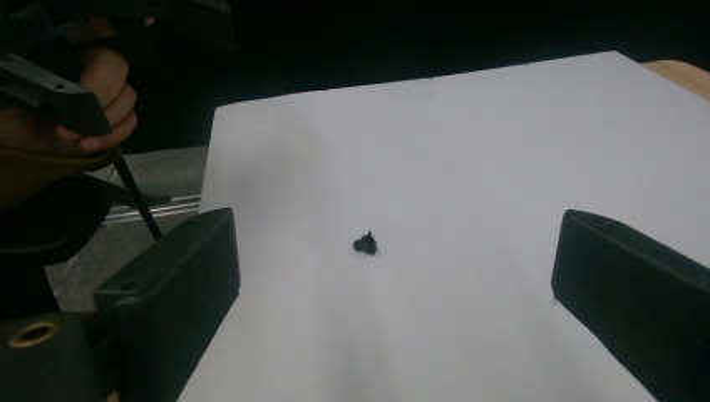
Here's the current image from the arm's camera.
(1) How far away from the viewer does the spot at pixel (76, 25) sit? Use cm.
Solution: ~20.6 centimetres
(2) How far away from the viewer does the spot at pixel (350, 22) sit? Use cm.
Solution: ~101.5 centimetres
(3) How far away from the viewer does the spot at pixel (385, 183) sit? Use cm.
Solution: ~30.6 centimetres
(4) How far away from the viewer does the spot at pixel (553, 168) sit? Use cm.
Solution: ~31.0 centimetres
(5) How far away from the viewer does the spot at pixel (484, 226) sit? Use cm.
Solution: ~26.6 centimetres
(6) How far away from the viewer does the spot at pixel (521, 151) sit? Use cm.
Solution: ~32.9 centimetres
